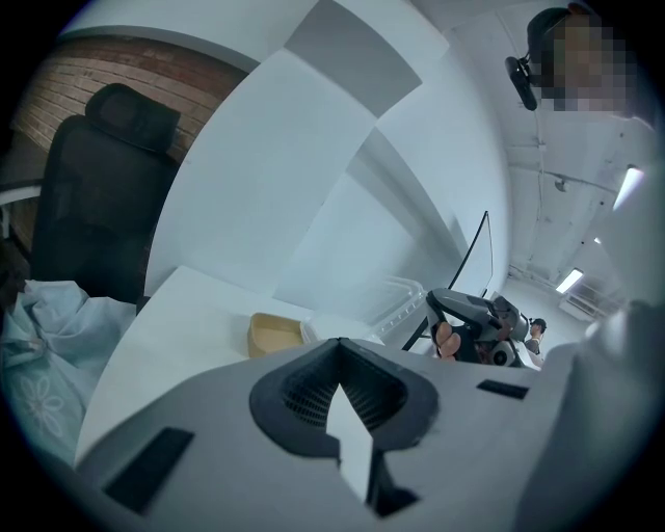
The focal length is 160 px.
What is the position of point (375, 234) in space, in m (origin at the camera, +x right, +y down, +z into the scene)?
(0.220, -0.156, 0.810)

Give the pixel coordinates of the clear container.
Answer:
(403, 303)

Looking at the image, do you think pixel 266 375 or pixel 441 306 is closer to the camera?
pixel 266 375

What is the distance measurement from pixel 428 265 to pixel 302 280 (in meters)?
0.98

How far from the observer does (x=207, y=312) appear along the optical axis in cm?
27.9

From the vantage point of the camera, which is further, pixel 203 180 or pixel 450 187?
pixel 450 187

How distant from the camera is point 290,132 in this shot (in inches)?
13.74

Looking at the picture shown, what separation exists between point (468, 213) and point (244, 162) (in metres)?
1.33

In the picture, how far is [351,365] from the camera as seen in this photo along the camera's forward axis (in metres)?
0.09

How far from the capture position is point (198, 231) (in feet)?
1.13

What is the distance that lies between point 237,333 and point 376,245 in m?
0.75

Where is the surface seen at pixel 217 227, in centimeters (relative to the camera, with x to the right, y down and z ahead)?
(-31.7, -10.0, 36.4)

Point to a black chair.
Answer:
(99, 197)

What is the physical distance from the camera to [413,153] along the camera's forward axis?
1.804ft

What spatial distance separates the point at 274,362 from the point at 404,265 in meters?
1.06

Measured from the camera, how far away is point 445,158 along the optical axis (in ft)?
2.09

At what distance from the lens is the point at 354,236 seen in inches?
30.08

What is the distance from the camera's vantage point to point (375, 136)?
50.3cm

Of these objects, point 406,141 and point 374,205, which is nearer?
point 406,141

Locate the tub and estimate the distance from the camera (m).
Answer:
[273,333], 0.349 m
